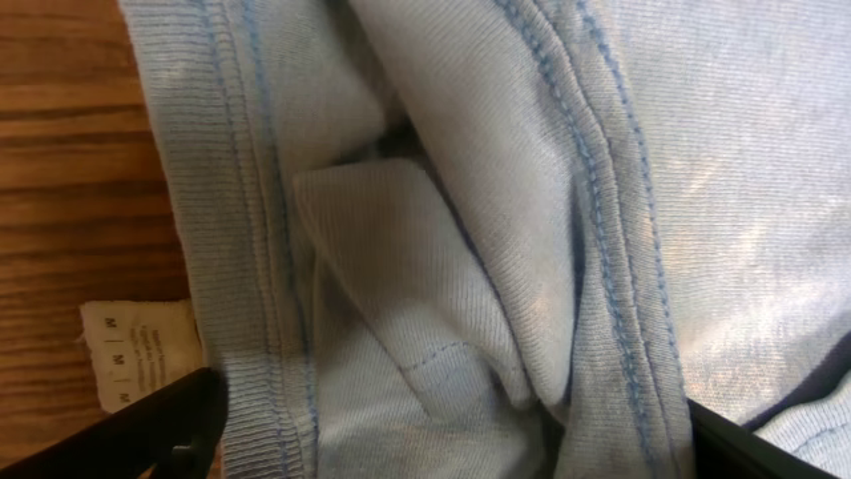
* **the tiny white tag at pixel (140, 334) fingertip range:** 6.2 centimeters
